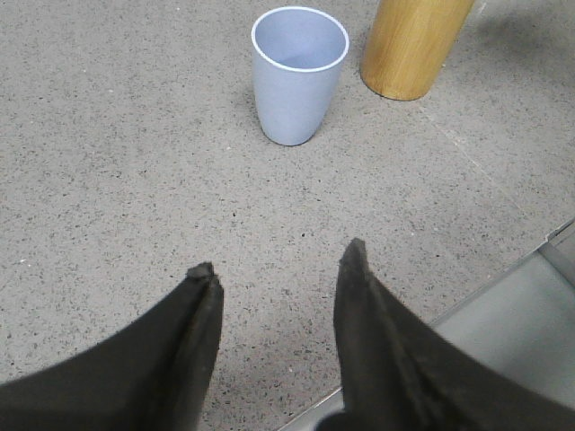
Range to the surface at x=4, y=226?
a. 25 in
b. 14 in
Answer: b. 14 in
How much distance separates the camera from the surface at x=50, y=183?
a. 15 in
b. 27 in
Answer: a. 15 in
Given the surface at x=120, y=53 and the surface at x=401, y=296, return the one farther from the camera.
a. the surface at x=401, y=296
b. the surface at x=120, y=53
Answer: b. the surface at x=120, y=53
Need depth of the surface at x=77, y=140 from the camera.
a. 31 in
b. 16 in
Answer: b. 16 in
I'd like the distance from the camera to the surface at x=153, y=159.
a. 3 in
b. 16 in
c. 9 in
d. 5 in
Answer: b. 16 in
